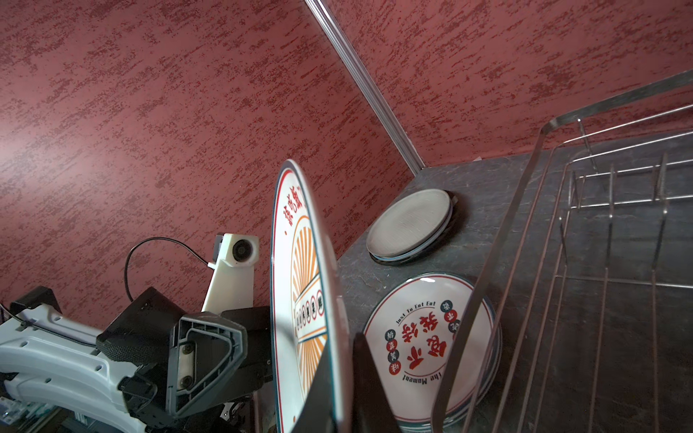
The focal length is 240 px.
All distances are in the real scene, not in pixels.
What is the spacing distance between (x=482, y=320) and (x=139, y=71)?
2.706 ft

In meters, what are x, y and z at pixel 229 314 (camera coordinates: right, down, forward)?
(-0.105, 0.092, 0.228)

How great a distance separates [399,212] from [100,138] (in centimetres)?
71.8

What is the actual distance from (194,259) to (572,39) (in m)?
0.868

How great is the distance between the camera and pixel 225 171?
652 mm

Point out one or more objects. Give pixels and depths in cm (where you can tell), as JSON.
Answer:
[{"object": "dish rack", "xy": [495, 258]}, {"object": "red-lettered plate", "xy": [423, 337], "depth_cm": 32.9}]

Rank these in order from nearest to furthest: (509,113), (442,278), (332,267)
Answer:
(332,267) < (442,278) < (509,113)

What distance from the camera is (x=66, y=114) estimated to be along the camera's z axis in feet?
1.744

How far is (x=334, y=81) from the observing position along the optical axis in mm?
752

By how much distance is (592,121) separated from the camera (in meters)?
0.423

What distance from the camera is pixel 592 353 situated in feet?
0.739

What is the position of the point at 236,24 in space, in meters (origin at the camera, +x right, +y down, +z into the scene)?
(-0.279, -0.463, 0.645)

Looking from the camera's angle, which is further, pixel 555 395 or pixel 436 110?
pixel 436 110

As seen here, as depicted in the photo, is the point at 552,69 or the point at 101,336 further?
the point at 552,69

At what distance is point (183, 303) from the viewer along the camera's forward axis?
63.4 centimetres

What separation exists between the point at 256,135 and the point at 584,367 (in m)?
0.726

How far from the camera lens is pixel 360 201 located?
806 millimetres

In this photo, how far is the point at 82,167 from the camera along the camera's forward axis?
1.791 ft
